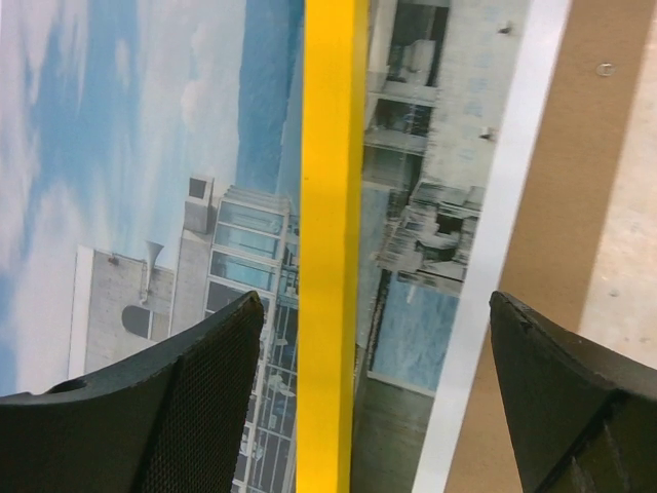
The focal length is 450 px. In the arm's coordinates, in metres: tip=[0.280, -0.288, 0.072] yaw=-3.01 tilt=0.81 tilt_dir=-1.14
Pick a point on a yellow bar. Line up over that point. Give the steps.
Yellow bar: pixel (335, 72)
Spot straight below the gripper: (411, 278)
Error right in the image ≈ -0.020 m
Error up in the image ≈ 0.079 m
Image right, in the arm's axes = (cos(yaw), sin(yaw)) = (cos(-3.01), sin(-3.01)) = (-0.991, -0.131)
Image up, in the arm's axes = (-sin(yaw), cos(yaw)) = (0.131, -0.991)
Move = error right × image right + error up × image up = -0.020 × (-0.991, -0.131) + 0.079 × (0.131, -0.991) = (0.030, -0.076) m
New position = tip + move = (0.280, -0.288) + (0.030, -0.076) = (0.310, -0.364) m
Distance to move = √(0.030² + (-0.076)²) = 0.082 m
Lined up before the move (within 0.02 m)? 0.082 ≥ 0.02, so no
